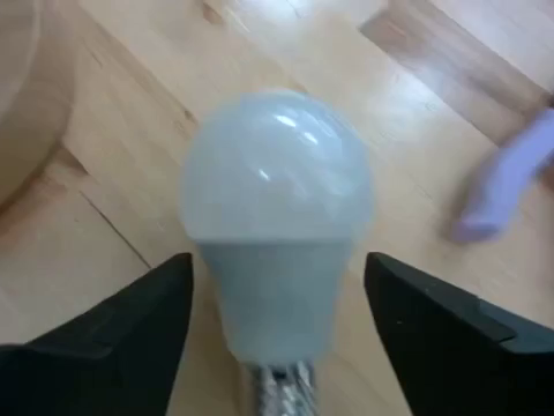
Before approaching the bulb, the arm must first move 0.2 inches left and 1.1 inches up.
